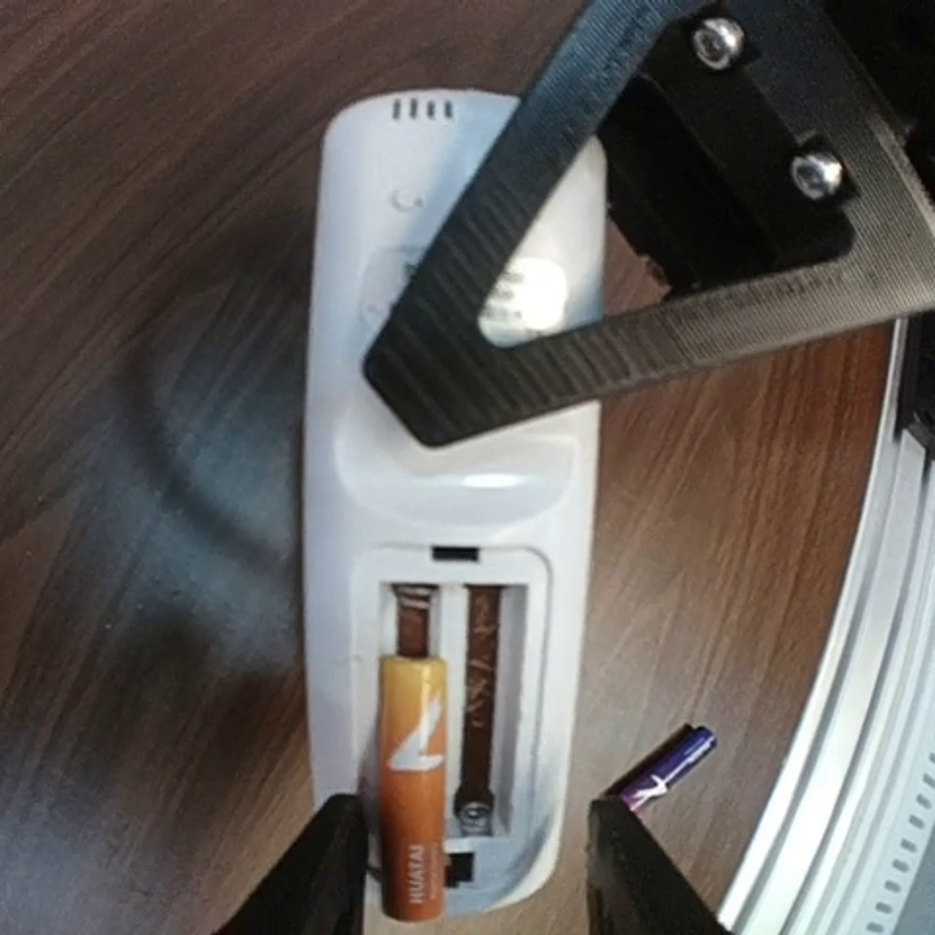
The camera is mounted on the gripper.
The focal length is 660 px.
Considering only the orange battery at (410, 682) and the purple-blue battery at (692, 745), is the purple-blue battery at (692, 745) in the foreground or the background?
the background
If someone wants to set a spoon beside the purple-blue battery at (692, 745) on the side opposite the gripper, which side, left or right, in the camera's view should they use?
right
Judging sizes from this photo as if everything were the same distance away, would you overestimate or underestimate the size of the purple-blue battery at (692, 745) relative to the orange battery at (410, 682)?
underestimate
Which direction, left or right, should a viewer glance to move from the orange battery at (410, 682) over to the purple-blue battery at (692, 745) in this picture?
right
